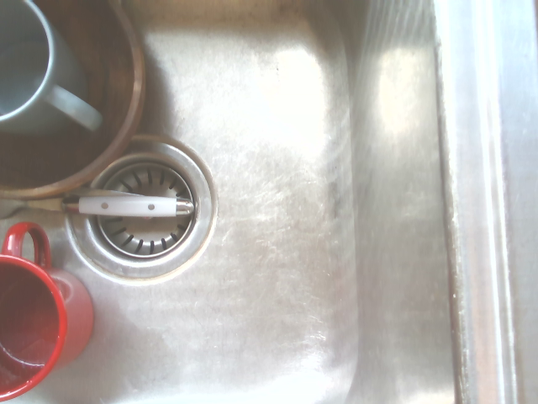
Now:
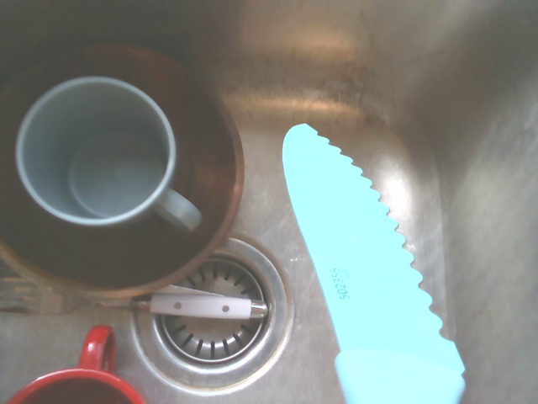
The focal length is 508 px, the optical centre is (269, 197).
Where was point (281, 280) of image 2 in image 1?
[204, 177]
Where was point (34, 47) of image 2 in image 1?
out of view
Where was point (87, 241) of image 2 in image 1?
[13, 150]
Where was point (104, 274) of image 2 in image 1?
[29, 179]
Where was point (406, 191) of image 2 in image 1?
[324, 81]
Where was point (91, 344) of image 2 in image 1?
[11, 236]
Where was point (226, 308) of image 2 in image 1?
[152, 206]
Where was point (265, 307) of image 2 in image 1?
[191, 205]
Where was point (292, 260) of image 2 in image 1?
[213, 158]
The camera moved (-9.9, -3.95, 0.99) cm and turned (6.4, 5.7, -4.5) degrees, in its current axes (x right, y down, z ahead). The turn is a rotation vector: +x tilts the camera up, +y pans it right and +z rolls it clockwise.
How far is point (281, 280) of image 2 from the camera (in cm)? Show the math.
Same point in image 1: (204, 177)
Lens distortion: small
With the camera's turn undone = (204, 177) rotated by (-6.4, -5.7, 4.5) degrees = (151, 227)
Parallax in x = 151 - 281 = -130 px
Pixels from centre = 151 - 269 = -118 px
Depth = (focal length * move right - pixels from centre * move ahead) / parallax = (508 * (-9.9) - (-118) * 0.99) / (-130) = (-5029.2 - (-116.82)) / (-130) = -4912.38 / (-130) = 37.8 cm
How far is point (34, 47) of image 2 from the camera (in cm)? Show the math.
Same point in image 1: out of view, so can't triangulate
Estimated depth: about 34.6 cm
